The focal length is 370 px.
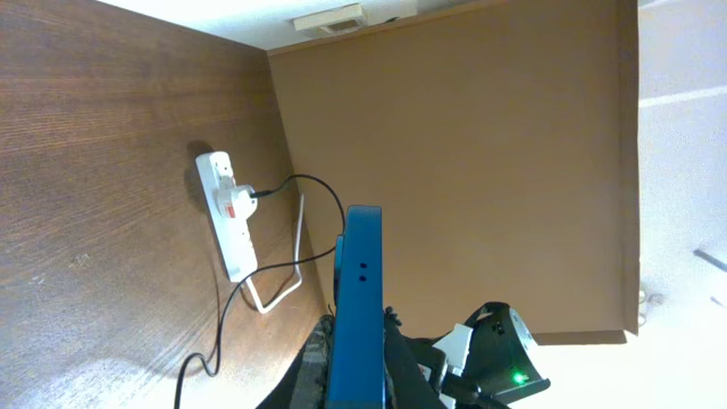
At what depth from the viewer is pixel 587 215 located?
833 millimetres

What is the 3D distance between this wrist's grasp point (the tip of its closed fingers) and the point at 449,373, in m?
0.132

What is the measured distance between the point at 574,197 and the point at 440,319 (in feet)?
1.472

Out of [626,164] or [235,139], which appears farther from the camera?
[626,164]

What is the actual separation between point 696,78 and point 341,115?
77.73 inches

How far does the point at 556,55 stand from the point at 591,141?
19.9cm

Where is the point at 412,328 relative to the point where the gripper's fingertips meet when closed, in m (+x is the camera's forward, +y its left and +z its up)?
(0.897, -0.131, -0.299)

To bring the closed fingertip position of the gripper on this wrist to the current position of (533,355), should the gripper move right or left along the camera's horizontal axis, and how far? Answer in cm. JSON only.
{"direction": "right", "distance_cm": 12.9}

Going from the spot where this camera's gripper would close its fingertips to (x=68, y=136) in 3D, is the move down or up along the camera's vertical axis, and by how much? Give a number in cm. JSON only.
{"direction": "up", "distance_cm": 9.9}

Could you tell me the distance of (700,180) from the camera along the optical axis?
202.6cm

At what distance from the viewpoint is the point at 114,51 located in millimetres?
418

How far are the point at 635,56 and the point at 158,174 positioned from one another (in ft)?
2.844

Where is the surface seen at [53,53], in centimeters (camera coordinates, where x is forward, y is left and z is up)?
(34.7, 29.5, 14.4)

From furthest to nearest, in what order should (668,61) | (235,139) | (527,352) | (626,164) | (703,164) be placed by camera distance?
(703,164), (668,61), (626,164), (235,139), (527,352)

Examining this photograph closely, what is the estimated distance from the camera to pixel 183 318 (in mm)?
466

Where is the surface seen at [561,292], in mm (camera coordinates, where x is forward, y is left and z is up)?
(894, -481, -213)

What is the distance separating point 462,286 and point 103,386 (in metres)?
0.778

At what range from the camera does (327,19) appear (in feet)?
2.134

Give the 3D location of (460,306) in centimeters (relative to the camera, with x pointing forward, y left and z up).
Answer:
(95.7, -25.0, -26.2)

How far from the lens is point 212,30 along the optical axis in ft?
2.028

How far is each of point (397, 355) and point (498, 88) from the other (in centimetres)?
82.8

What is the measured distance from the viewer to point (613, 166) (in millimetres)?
795

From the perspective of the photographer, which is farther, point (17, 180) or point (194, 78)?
point (194, 78)

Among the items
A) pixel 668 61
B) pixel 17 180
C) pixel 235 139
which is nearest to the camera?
pixel 17 180

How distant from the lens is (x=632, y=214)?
795 millimetres

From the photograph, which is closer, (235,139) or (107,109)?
(107,109)

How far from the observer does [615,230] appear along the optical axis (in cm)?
82.9
